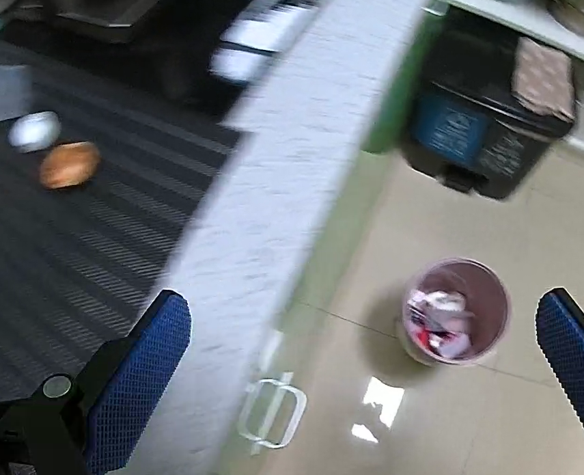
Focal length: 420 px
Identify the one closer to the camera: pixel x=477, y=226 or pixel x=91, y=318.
Pixel x=91, y=318

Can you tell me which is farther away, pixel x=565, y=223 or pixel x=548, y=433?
Pixel x=565, y=223

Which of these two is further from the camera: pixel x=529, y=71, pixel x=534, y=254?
Pixel x=534, y=254

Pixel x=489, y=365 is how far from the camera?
948mm

